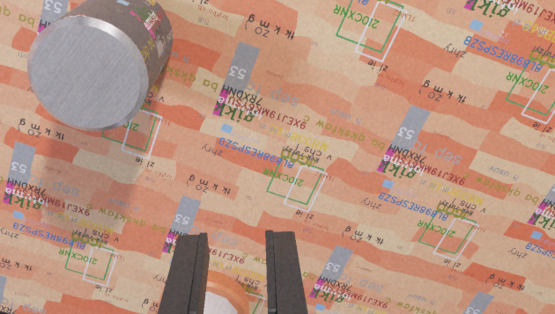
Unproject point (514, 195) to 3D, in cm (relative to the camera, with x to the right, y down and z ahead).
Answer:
(21.0, 3.4, 49.9)

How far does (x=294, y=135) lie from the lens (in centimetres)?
46.8

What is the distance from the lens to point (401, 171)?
48.6 cm

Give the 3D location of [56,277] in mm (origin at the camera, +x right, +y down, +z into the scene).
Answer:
(-216, 118, 531)

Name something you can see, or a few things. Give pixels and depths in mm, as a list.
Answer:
- can (100, 59): 321 mm

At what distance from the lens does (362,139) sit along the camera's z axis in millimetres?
471

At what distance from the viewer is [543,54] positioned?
0.44 meters

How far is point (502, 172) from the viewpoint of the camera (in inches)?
19.22

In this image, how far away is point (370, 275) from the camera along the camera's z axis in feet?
1.76

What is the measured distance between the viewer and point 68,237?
511 mm

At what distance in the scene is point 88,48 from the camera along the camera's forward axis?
0.32 m
